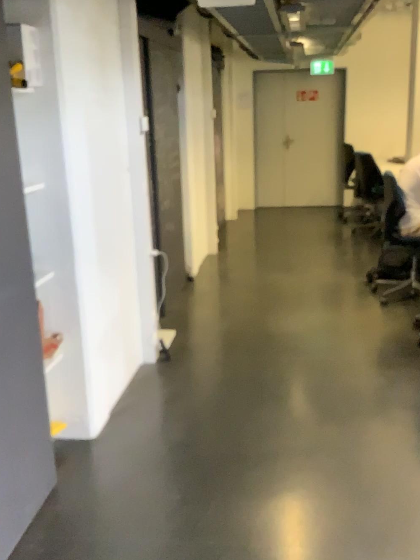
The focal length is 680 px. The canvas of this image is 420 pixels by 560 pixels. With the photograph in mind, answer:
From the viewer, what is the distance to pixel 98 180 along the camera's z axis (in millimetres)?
3499

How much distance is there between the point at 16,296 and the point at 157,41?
10.0 ft

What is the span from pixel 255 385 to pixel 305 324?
3.57 ft

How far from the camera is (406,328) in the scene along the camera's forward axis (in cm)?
465

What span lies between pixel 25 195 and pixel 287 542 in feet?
5.77

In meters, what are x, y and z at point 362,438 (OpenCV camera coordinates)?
(0.74, 0.77, 3.23)

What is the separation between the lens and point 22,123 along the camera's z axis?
9.29ft

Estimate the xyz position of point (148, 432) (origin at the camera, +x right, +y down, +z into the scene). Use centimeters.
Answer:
(-31, 77, 340)

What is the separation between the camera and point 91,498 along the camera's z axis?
9.26ft

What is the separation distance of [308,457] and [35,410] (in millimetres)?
1242

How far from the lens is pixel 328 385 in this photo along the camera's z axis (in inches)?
152

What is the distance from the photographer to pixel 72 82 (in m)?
3.19

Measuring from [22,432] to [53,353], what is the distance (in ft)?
2.15

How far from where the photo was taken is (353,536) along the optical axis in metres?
2.49

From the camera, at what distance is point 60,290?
3210 mm

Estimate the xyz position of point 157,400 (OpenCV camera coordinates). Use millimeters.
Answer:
(-291, 675, 3779)

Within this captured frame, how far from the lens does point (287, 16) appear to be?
13.9 ft

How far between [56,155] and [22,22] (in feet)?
1.90
